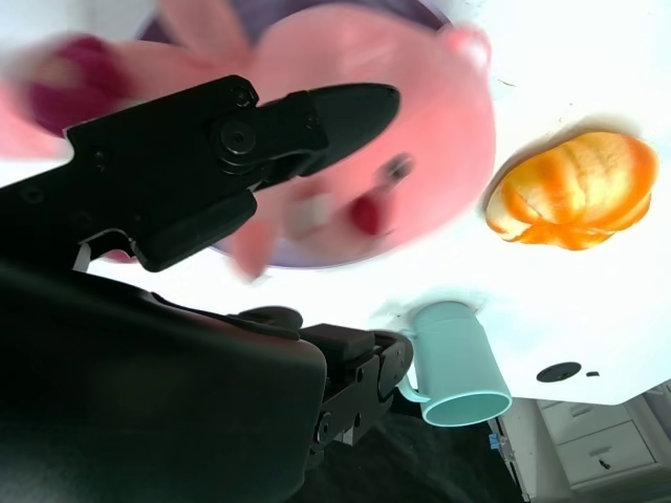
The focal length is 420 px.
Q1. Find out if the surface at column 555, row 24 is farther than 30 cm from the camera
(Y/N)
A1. N

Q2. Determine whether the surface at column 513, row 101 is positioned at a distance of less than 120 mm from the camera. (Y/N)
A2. N

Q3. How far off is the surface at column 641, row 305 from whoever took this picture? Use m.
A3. ~0.427 m

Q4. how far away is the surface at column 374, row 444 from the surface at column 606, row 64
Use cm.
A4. ~73.8 cm

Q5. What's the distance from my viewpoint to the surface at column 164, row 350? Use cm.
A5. ~6.0 cm

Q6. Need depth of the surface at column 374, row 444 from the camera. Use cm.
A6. ~79.1 cm

